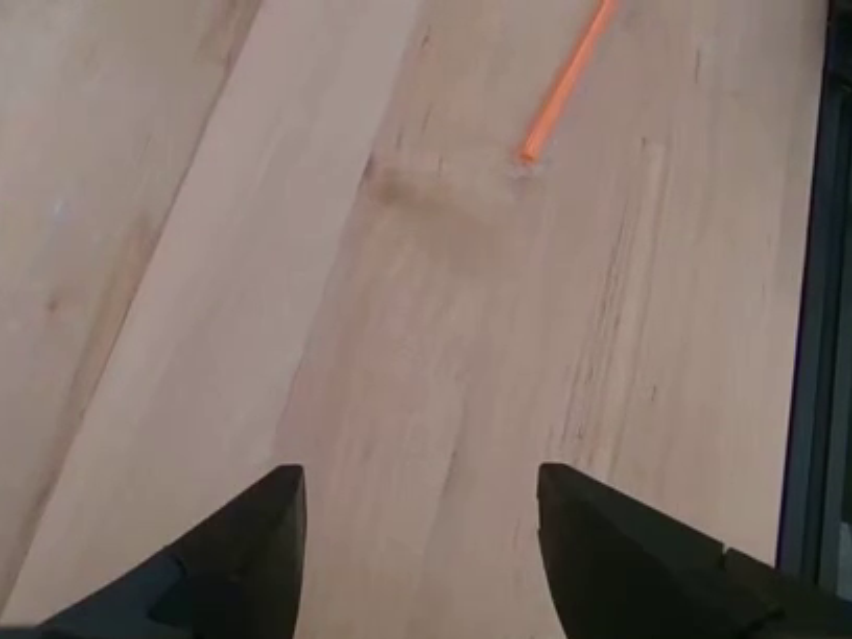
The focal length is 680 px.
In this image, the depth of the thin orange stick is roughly 0.226 m.
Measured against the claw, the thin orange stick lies right.
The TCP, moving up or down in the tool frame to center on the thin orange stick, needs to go 0.076 m up.
